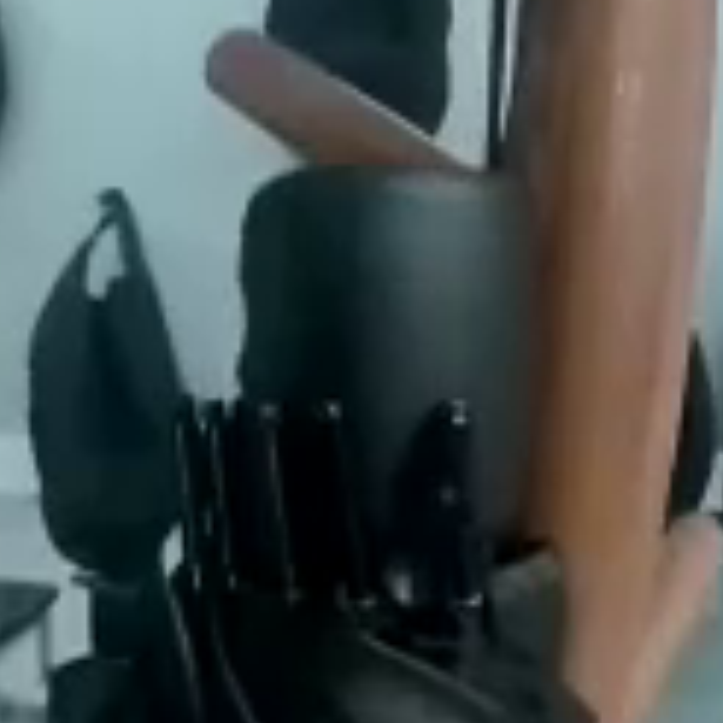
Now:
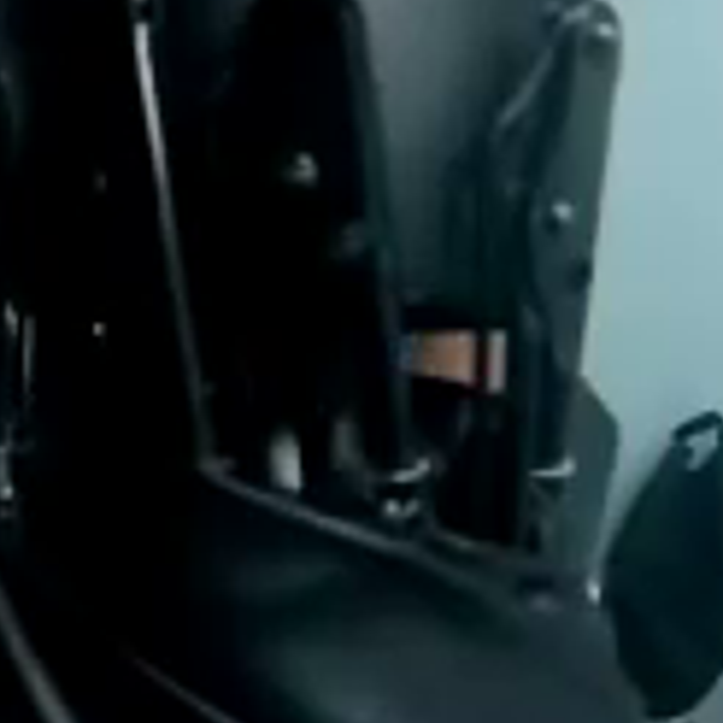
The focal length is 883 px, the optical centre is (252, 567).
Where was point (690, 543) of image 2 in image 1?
hidden
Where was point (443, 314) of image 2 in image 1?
moved
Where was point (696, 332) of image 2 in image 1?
hidden
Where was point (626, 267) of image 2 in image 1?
hidden
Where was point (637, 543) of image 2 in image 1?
hidden
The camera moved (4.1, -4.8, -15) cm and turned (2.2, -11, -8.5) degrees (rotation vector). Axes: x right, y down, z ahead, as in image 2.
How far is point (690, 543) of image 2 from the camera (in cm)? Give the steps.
In image 1: hidden, so can't triangulate
Depth by eye ≈ 69.3 cm
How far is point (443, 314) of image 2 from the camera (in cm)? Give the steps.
In image 1: it moved, so can't triangulate
Depth by eye ≈ 8.2 cm
